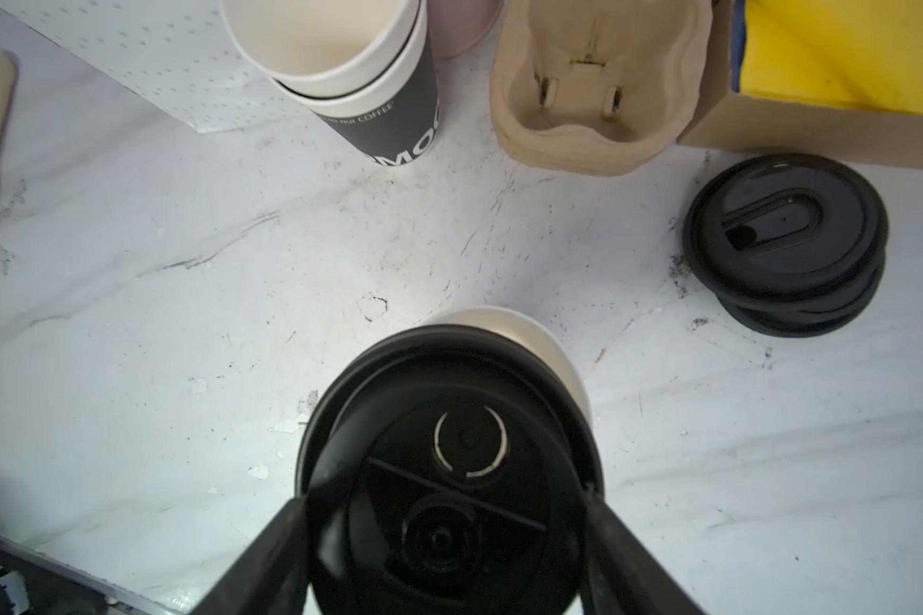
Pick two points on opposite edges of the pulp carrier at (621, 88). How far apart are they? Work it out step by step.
Physical size ≈ 10.5 cm
Edge pixels: (489, 88), (699, 88)
Size in the image = 699 - 489 = 210 px
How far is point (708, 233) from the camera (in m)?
0.214
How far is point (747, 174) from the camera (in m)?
0.210
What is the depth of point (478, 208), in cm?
26.2
